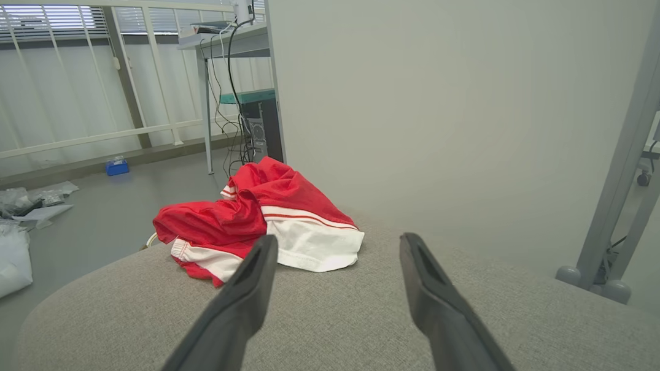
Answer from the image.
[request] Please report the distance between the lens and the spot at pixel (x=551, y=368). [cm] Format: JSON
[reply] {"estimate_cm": 21}
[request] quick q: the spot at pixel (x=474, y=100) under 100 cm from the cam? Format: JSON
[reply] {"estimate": true}
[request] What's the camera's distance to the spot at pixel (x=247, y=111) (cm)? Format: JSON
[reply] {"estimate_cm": 162}
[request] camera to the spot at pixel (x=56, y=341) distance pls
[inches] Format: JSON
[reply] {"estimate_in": 12}
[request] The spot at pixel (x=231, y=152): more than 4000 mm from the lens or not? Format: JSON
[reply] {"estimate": false}
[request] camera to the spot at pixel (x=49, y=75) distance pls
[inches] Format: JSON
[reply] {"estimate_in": 73}
